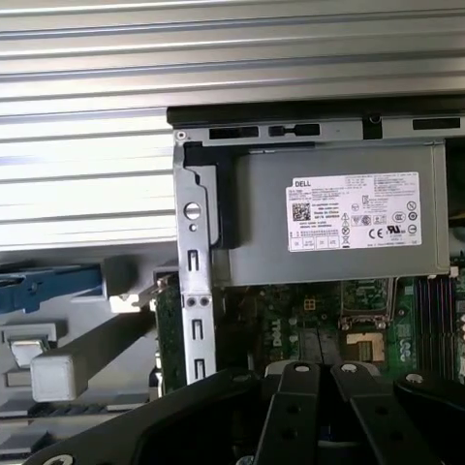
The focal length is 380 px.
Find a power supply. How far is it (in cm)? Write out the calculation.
Location: (339, 219)
Edges: (237, 217), (445, 205)
Size in the image = √((445 - 237)² + (217 - 205)²) = 208 px
True size ≈ 12.1 cm
Depth = focal length × true size / size in the image = 380 × 12.1 / 208 = 22.1 cm
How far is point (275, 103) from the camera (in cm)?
20.9
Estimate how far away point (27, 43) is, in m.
0.37
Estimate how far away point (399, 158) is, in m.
0.22
